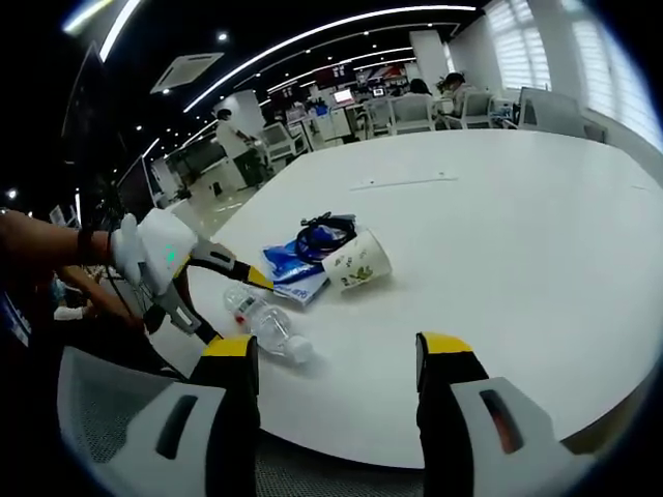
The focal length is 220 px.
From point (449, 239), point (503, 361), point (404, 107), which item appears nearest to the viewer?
point (503, 361)

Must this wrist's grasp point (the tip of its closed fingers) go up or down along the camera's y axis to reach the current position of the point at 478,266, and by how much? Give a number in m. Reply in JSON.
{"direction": "up", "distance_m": 0.024}

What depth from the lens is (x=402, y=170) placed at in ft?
1.976

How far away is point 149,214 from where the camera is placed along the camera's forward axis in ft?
0.485

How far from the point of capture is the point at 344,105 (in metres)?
2.804

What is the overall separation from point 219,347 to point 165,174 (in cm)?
639.8

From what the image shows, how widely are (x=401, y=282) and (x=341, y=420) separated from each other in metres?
0.198

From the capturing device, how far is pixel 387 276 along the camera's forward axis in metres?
0.309

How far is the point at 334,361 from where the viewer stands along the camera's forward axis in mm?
229

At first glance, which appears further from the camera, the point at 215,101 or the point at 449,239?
the point at 215,101

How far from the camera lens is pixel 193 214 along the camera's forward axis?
5.903ft

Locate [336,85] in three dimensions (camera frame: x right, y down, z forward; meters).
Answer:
(0.010, -2.372, 2.626)

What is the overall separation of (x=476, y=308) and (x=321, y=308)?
208 mm

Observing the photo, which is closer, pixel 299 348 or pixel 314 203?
pixel 299 348

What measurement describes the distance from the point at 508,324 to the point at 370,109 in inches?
127.60

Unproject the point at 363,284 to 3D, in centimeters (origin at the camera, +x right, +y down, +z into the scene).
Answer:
(4.0, 5.7, 31.4)

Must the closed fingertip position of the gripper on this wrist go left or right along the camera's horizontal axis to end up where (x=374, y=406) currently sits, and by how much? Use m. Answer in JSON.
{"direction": "right", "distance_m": 0.028}

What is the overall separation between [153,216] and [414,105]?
247.0cm

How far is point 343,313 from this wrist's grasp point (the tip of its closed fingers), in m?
0.160

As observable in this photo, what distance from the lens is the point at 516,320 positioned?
0.591 ft

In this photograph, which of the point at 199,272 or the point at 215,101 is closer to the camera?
the point at 199,272

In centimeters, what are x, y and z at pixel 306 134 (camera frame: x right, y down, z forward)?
(-53.2, -201.1, 358.9)

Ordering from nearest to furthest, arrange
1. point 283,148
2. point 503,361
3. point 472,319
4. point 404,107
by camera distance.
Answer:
point 503,361, point 472,319, point 404,107, point 283,148

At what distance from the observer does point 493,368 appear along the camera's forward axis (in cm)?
15.5

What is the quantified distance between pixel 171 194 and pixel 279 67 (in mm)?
4394

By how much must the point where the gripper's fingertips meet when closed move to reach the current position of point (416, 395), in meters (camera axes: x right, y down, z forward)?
(0.069, 0.094, 0.041)

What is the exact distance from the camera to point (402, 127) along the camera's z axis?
6.731 feet
